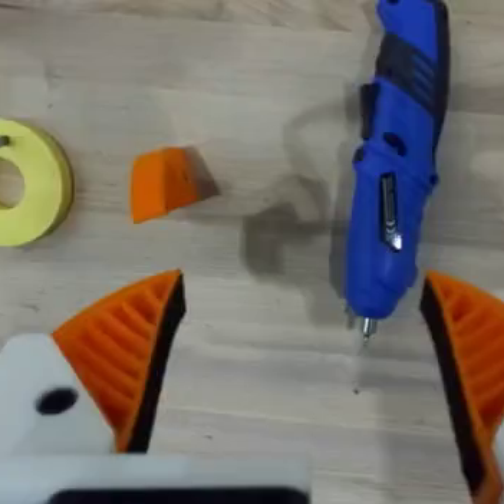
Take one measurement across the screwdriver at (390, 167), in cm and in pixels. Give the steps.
True size ≈ 5.4 cm
Opposite edges: (352, 164), (436, 172)
Size in the image = sqrt((436 - 352)^2 + (172 - 164)^2) = 84 px
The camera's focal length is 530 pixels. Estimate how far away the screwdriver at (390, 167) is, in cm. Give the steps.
Depth = focal length * true size / size in the image = 530 * 5.4 / 84 = 34.1 cm
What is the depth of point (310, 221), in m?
0.377
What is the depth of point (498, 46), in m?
0.349
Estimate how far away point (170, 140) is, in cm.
37.1
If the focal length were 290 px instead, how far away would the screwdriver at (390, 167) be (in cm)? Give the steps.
Depth = focal length * true size / size in the image = 290 * 5.4 / 84 = 18.6 cm
